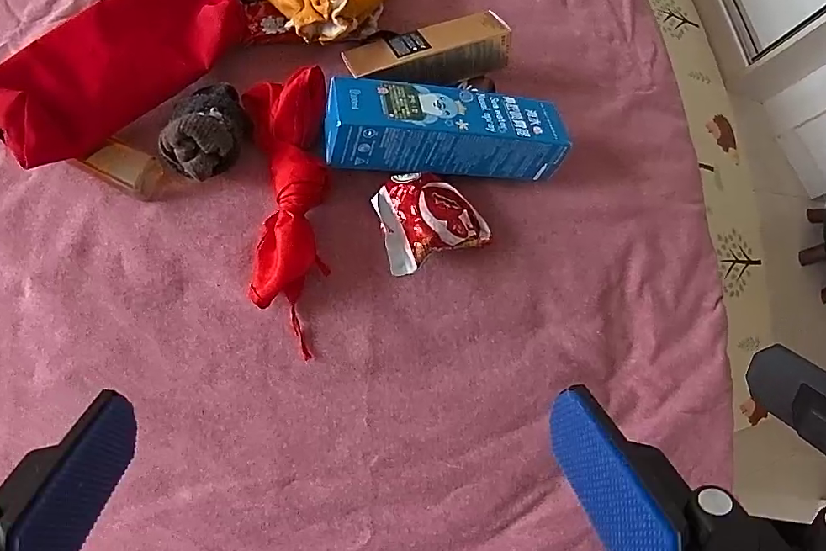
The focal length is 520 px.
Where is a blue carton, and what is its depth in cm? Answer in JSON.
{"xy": [445, 126], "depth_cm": 32.7}
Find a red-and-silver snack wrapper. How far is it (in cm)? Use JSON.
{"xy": [429, 219], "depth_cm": 33.2}
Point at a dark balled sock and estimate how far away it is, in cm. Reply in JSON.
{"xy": [203, 130], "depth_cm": 30.7}
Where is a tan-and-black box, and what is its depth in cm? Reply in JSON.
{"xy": [429, 46], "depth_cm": 34.8}
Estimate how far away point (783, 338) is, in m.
1.081
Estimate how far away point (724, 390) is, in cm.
38.5
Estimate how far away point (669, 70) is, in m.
0.482
